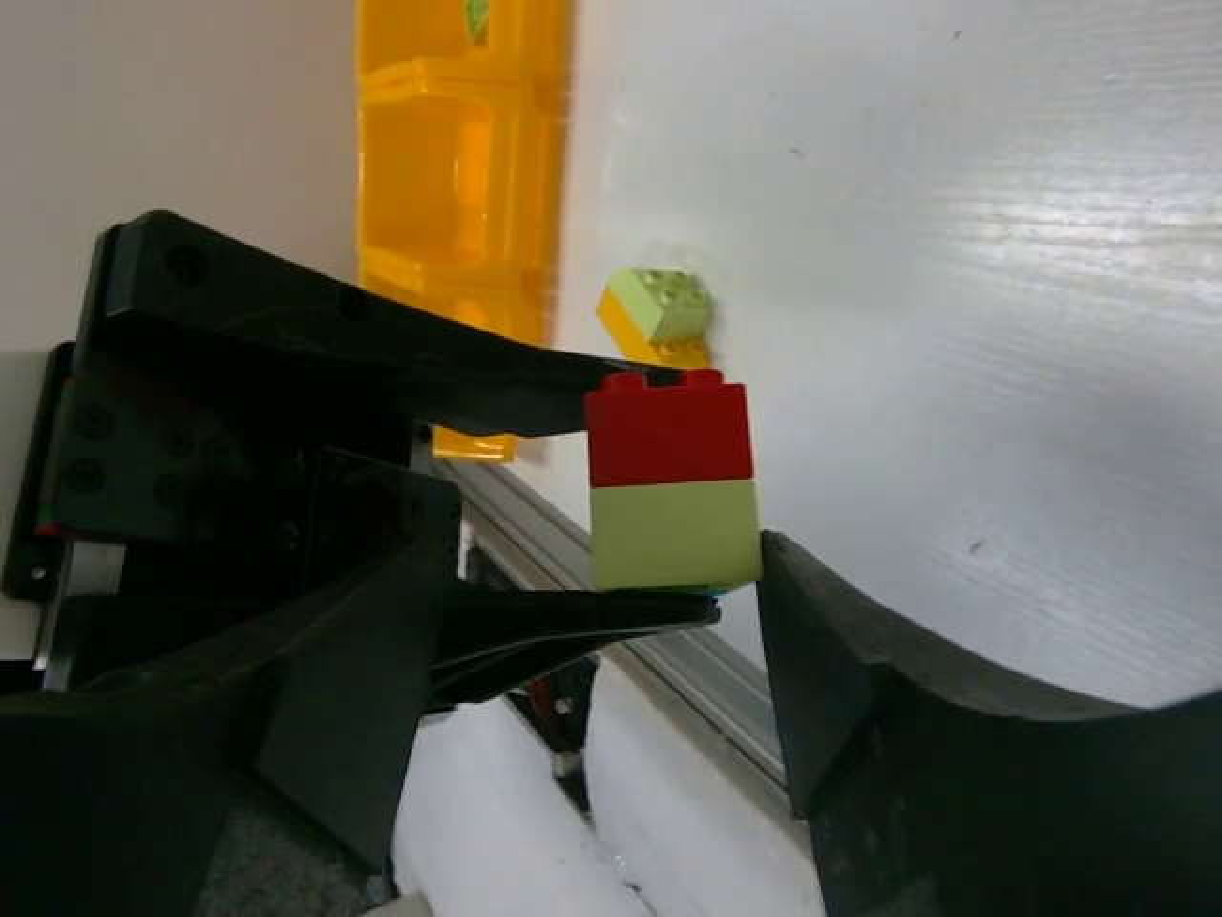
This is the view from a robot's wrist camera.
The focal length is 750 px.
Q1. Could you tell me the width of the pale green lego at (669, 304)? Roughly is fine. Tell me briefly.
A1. About 4 cm across.

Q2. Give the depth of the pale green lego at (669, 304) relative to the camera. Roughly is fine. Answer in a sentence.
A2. The depth is 36 cm.

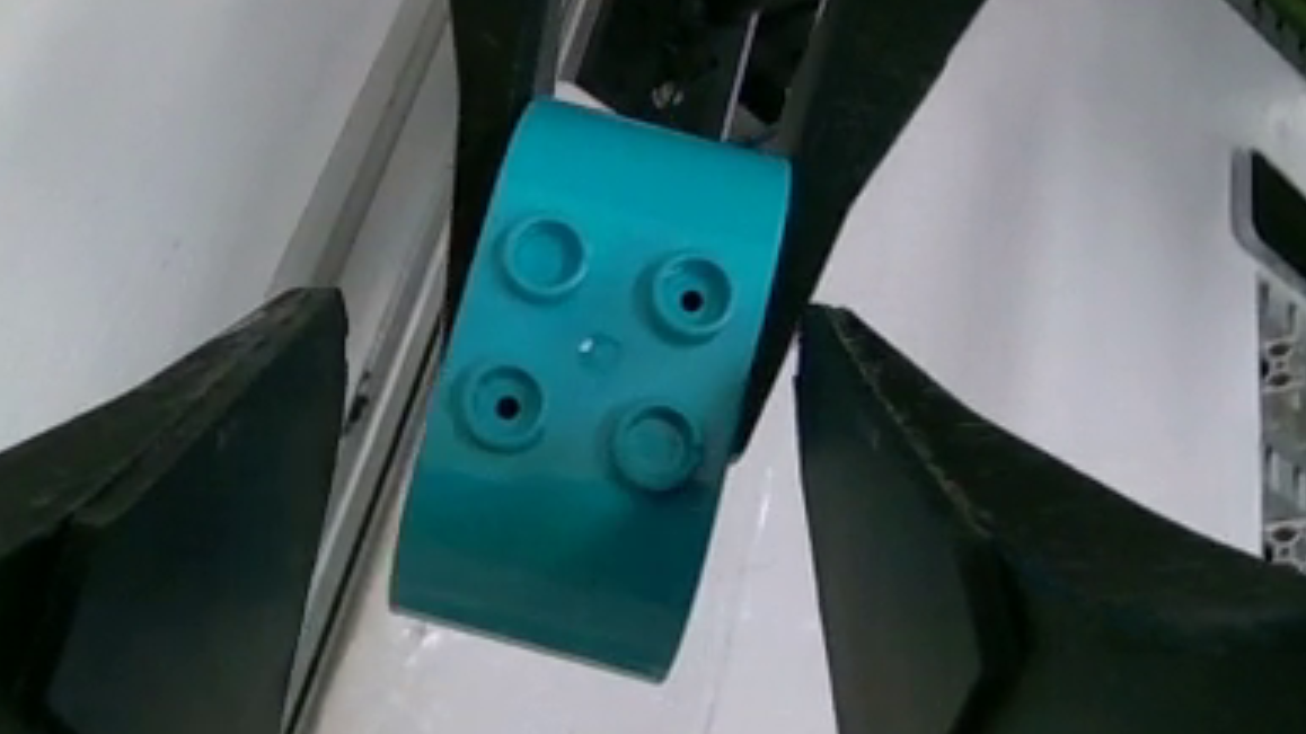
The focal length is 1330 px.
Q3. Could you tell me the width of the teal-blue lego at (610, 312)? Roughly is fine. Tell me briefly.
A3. About 3 cm across.

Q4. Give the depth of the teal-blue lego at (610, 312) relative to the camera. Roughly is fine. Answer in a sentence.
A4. The depth is 14 cm.

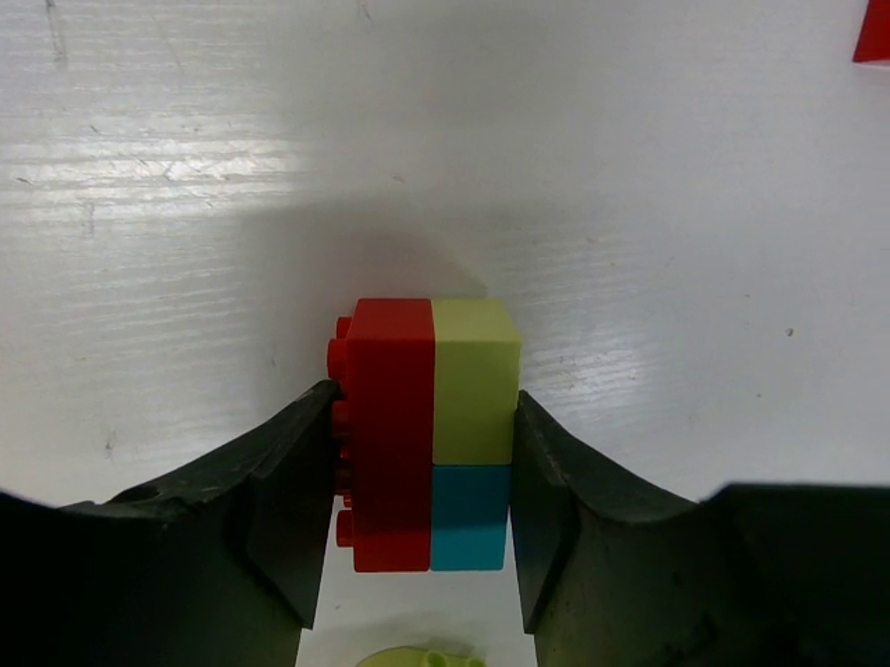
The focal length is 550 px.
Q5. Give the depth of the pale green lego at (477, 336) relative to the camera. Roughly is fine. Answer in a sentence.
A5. The depth is 12 cm.

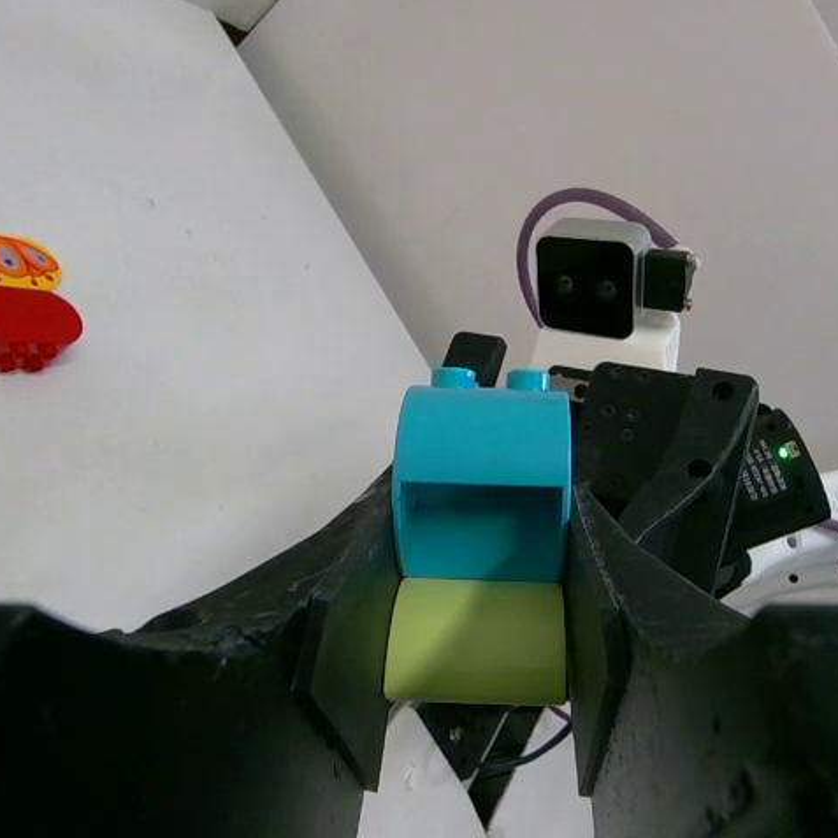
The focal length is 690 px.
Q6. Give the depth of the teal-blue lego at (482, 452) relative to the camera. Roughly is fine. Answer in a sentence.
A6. The depth is 13 cm.

